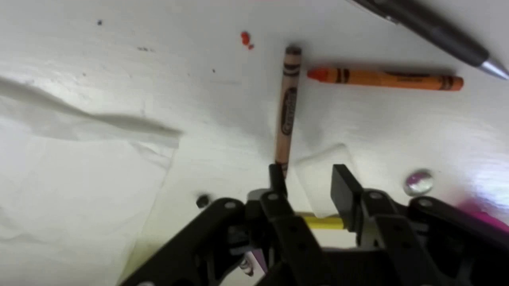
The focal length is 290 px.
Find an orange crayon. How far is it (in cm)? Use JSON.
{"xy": [394, 79], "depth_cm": 15.1}
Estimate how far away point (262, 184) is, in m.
0.185
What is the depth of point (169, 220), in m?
0.195
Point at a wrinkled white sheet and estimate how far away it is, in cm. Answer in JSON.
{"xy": [79, 190], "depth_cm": 17.5}
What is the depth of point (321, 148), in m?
0.175
